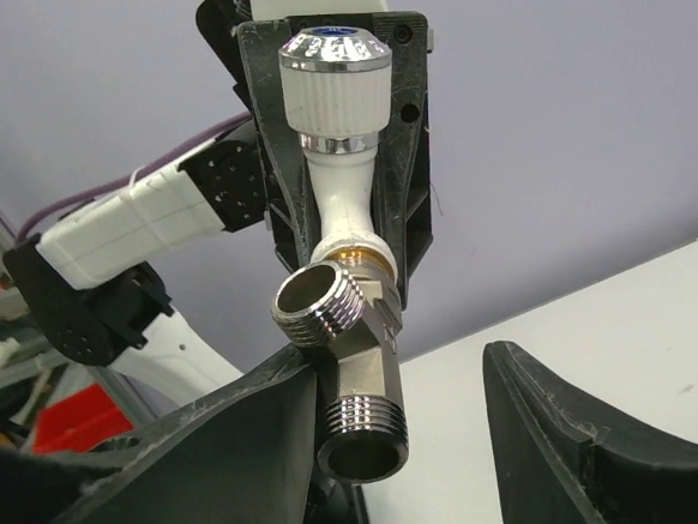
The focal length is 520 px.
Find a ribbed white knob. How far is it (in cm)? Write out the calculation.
Location: (336, 60)
Edge pixels: (283, 89), (390, 89)
Span in the image = 390 - 283 = 107 px
True span ≈ 3.6 cm
Depth = focal length × true span / span in the image = 520 × 3.6 / 107 = 17.5 cm
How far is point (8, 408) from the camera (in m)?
1.373
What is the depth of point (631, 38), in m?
0.745
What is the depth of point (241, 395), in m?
0.096
